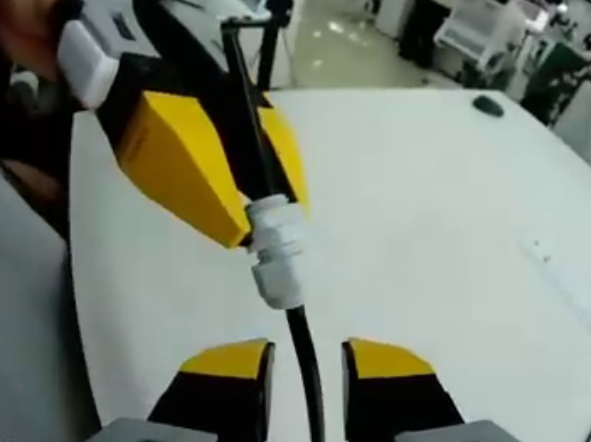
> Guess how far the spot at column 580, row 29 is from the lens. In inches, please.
139.7 inches
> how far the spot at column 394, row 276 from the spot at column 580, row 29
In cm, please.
603.4 centimetres
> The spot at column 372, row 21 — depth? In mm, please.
3790 millimetres
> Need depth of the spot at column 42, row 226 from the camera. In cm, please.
30.3 centimetres
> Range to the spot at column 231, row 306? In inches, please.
13.0 inches
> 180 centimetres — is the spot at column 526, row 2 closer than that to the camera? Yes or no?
no
